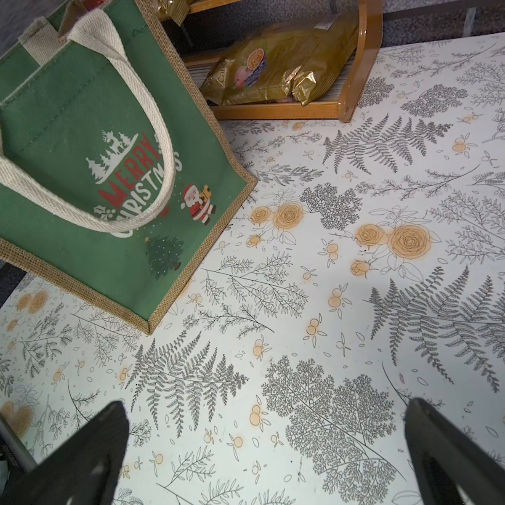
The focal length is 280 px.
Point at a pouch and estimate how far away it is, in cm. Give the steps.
Location: (65, 184)
Edge pixels: (8, 262), (166, 35)
Size in the image = sqrt((166 - 8)^2 + (262 - 35)^2) = 277 px
Actual size: about 24.6 cm
Distance from the camera = focal length * actual size / size in the image = 280 * 24.6 / 277 = 24.9 cm
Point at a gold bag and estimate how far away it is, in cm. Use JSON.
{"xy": [275, 66], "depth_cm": 44.0}
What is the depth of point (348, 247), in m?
0.320
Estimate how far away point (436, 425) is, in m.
0.077
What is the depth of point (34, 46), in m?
0.310
